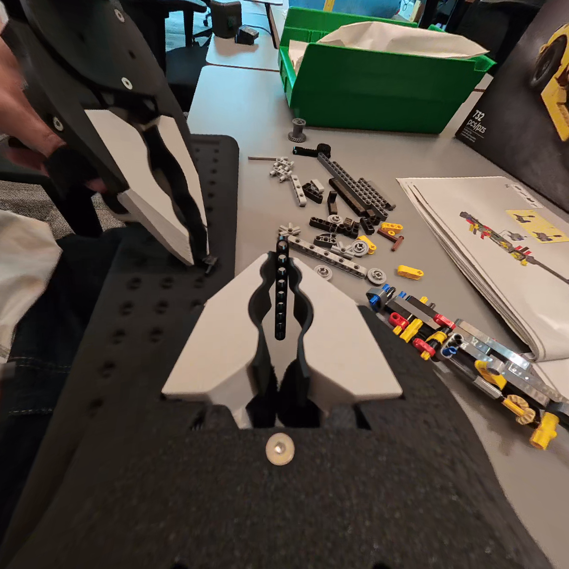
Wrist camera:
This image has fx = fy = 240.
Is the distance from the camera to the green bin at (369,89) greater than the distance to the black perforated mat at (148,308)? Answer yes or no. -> yes
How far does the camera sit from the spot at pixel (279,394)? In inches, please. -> about 6.7 in
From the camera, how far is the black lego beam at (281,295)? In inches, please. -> about 5.8 in
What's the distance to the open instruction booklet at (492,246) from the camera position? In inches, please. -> about 10.7 in
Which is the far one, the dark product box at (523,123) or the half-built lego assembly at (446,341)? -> the dark product box
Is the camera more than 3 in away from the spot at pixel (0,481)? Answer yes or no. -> yes
